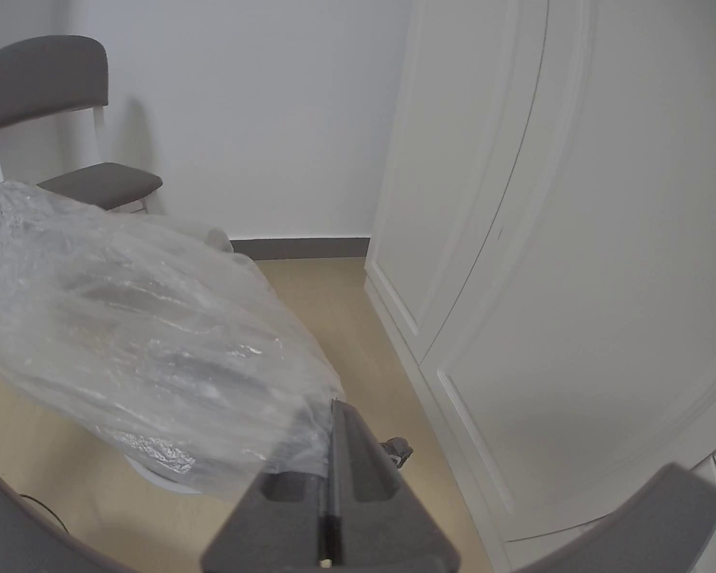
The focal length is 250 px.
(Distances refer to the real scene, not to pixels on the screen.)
Pixel x=320, y=257 lies at a distance from pixel x=369, y=374 of about 55 centimeters.
Pixel x=489, y=389 lies at a distance from pixel x=206, y=74 of about 100 centimeters.
Pixel x=350, y=230 lies at a distance from pixel x=288, y=133 of about 43 centimeters.
From the viewpoint of this photo, pixel x=320, y=257 is 100 centimeters away.
Pixel x=489, y=389 lies at roughly 37 centimeters from the camera.
In terms of distance to the camera, between pixel x=350, y=230 and pixel x=288, y=133 the larger belongs to pixel x=350, y=230.
From where the picture was taken, pixel x=206, y=74 is about 48 centimeters away.
